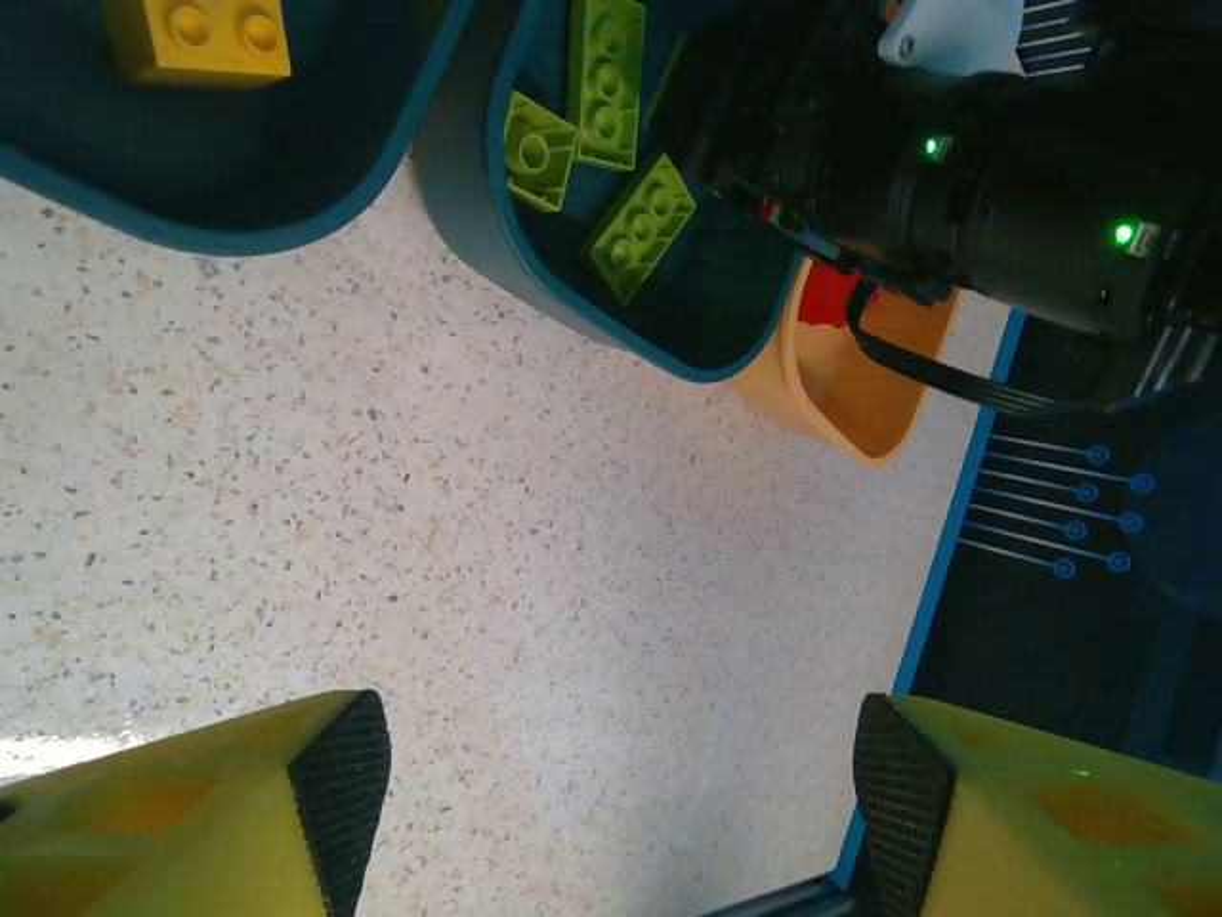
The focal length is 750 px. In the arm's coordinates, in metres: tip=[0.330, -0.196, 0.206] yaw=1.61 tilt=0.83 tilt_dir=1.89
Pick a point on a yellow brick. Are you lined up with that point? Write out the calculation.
Yellow brick: pixel (199, 39)
Spot straight below the gripper: (160, 455)
Error right in the picture ≈ 0.012 m
Error up in the picture ≈ 0.109 m
Picture right, in the arm's axes = (cos(yaw), sin(yaw)) = (cos(1.61), sin(1.61)) = (-0.039, 0.999)
Picture up, in the arm's axes = (-sin(yaw), cos(yaw)) = (-0.999, -0.039)
Move = error right · picture right + error up · picture up = 0.012 · (-0.039, 0.999) + 0.109 · (-0.999, -0.039) = (-0.109, 0.008) m
Target = tip + move = (0.330, -0.196) + (-0.109, 0.008) = (0.221, -0.188) m
Distance to move = √((-0.109)² + 0.008²) = 0.109 m
Lined up (within 0.02 m)? 0.109 ≥ 0.02, so no
